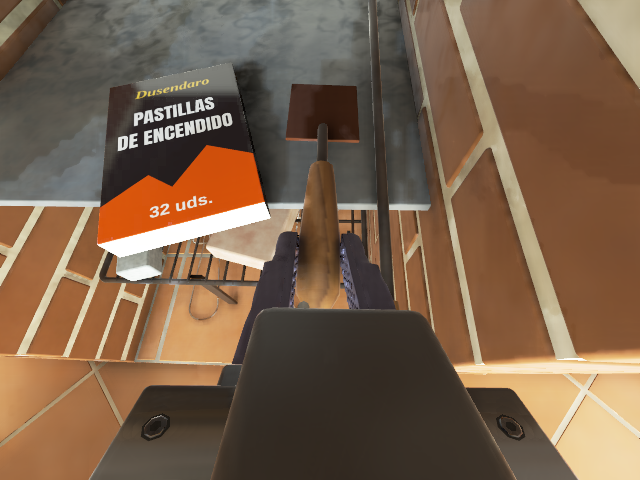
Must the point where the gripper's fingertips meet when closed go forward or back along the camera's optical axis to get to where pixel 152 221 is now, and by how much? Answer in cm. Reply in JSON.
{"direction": "forward", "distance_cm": 4.6}

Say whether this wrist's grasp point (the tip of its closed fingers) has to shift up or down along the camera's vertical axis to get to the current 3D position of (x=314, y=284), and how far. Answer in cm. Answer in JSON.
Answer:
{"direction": "down", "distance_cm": 2.0}

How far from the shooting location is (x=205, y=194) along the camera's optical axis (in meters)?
0.224

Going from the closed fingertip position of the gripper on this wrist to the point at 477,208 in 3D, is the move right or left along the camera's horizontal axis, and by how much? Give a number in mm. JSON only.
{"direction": "right", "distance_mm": 95}

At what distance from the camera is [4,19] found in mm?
349

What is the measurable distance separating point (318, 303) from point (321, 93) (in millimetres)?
195

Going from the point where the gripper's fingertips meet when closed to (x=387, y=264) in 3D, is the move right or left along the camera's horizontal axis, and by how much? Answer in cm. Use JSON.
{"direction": "right", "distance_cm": 5.3}

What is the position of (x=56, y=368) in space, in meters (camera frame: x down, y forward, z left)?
(0.288, 0.617, 0.590)

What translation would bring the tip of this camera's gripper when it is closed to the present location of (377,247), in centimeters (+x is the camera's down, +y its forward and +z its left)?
(1.2, 36.3, -11.2)

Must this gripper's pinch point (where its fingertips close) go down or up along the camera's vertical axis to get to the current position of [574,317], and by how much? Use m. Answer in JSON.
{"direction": "down", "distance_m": 0.025}

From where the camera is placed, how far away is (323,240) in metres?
0.154

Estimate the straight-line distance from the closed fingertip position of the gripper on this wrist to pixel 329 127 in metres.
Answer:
0.113

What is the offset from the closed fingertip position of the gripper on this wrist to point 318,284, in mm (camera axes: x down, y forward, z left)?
(20, -26, 0)

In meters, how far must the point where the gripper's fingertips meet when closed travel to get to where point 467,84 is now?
0.147

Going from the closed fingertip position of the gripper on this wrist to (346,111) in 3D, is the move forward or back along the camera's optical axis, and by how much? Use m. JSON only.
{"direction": "forward", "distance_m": 0.068}

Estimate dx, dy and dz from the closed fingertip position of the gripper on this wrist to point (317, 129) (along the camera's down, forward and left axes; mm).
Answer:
(-94, 58, 2)

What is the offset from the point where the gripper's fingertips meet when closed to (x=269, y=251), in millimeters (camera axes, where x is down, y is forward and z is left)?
(14, 247, 76)

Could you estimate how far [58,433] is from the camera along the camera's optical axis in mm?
562
